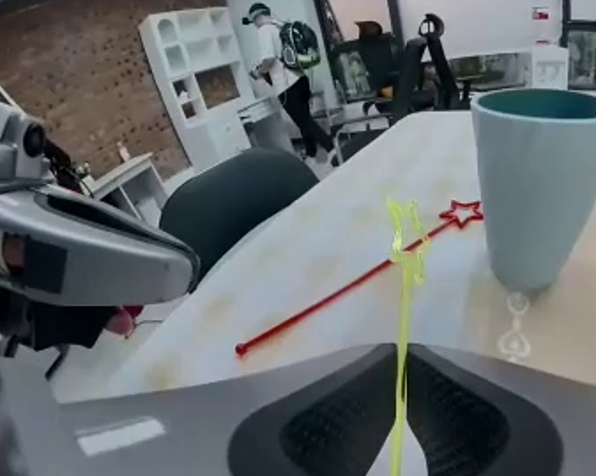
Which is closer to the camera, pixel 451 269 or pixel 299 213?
pixel 451 269

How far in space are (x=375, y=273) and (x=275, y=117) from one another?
337.2 centimetres

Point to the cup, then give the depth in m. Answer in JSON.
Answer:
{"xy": [545, 184], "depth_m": 0.082}

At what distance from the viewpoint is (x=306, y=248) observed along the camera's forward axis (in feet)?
0.894

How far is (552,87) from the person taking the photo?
4.004ft

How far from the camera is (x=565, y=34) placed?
1225 mm

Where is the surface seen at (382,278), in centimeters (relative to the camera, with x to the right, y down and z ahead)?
(6.4, 3.3, 20.2)

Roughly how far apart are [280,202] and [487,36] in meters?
2.749

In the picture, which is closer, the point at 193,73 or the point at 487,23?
the point at 487,23

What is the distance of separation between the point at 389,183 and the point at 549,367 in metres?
0.267

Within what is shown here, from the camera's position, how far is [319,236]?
28.2 cm

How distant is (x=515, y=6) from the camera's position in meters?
1.367

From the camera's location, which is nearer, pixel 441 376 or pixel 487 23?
pixel 441 376

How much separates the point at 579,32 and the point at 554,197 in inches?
125.77

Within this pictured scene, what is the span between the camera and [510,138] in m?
0.085

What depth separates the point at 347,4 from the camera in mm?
2380

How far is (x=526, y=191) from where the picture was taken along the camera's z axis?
93 millimetres

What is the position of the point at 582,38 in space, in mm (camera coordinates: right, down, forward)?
(2473, -1934, 1119)
